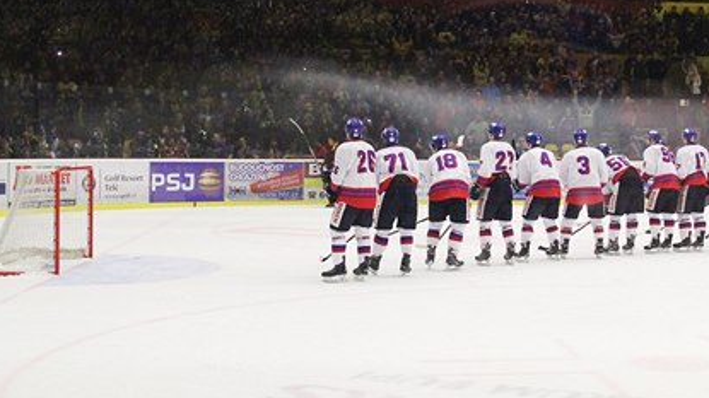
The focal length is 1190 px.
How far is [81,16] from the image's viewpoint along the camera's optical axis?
2127 centimetres

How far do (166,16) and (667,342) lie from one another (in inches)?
670

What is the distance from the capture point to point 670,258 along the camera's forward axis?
1186cm

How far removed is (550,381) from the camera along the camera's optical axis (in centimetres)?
556

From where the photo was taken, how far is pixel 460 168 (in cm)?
1080

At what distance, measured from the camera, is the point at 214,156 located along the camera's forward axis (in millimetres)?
18164

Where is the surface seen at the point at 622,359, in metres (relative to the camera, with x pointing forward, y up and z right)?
(6.16, -0.84, 1.39)

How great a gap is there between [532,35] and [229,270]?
1465cm

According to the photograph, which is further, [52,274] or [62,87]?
[62,87]

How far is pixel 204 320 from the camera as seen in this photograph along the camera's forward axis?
755 centimetres

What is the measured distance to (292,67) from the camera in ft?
64.0

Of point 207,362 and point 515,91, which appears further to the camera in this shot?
point 515,91

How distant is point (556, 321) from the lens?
7519mm

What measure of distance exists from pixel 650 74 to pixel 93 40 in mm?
10401

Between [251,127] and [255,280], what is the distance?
27.7ft

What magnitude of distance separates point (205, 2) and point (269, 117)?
5959mm

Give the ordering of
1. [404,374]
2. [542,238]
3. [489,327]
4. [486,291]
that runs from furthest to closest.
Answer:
1. [542,238]
2. [486,291]
3. [489,327]
4. [404,374]

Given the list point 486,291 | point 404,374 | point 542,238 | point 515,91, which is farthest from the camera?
point 515,91

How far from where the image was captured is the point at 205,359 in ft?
20.2

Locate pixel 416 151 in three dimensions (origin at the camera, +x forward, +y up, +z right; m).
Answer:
(18.22, 0.73, 0.94)

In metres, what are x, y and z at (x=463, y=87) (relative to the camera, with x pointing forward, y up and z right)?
(19.96, 1.86, 1.83)

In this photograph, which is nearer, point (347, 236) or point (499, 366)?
point (499, 366)

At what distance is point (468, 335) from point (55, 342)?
233 centimetres
